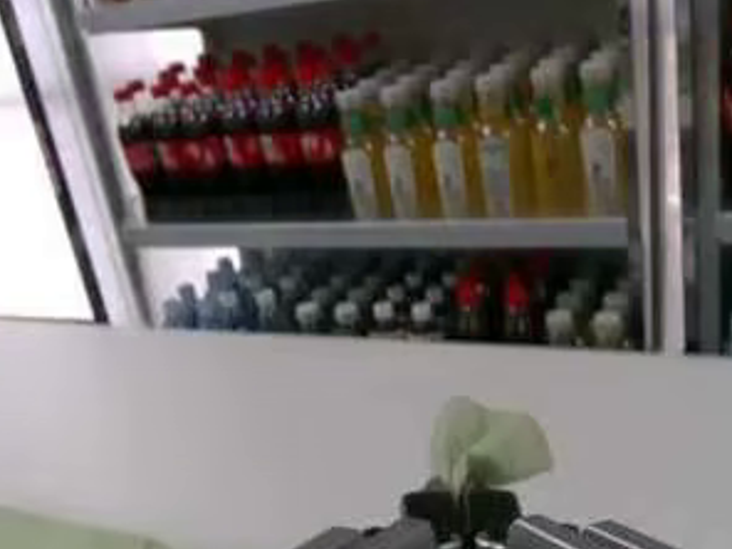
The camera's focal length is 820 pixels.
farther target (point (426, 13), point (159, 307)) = Point (159, 307).
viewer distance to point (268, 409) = 2 feet.
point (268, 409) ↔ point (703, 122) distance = 2 feet.
